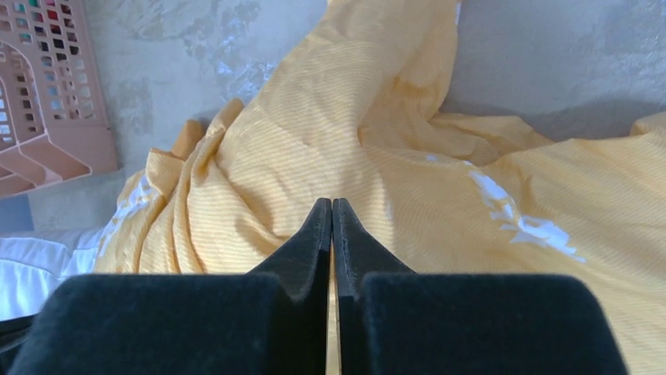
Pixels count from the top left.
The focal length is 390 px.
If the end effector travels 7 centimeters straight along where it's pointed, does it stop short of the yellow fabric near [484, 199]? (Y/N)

N.

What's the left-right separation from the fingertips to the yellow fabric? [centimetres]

right: 9.0

